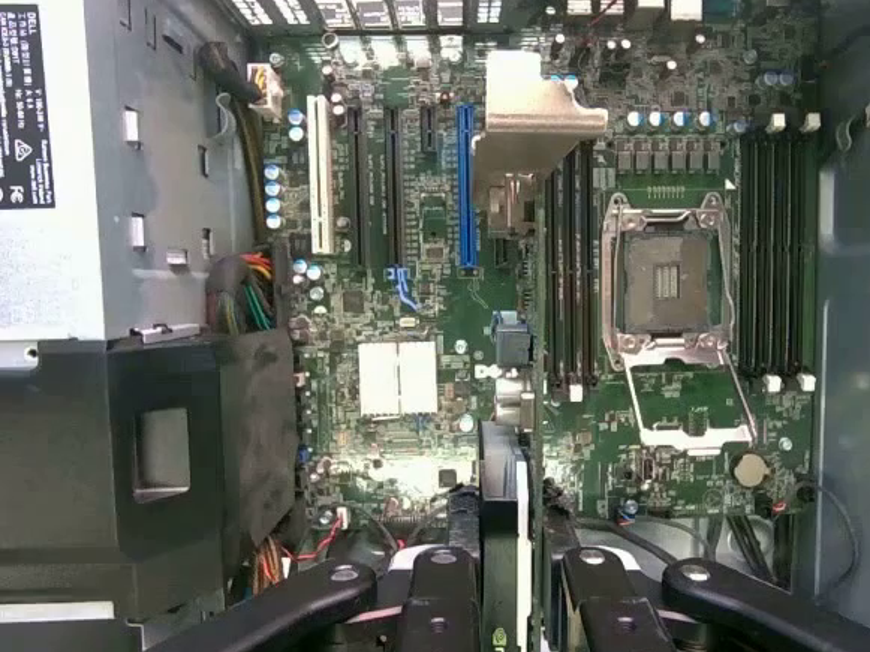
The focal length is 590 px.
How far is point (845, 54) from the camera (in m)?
0.32
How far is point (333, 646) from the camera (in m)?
0.09
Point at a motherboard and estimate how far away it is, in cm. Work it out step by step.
Location: (617, 309)
Opposite edges: (289, 266), (813, 252)
Apparent size = sqrt((813 - 289)**2 + (266 - 252)**2) = 524 px
Actual size ~ 30.4 cm
Distance = focal length * actual size / apparent size = 590 * 30.4 / 524 = 34.2 cm
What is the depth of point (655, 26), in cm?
32.9
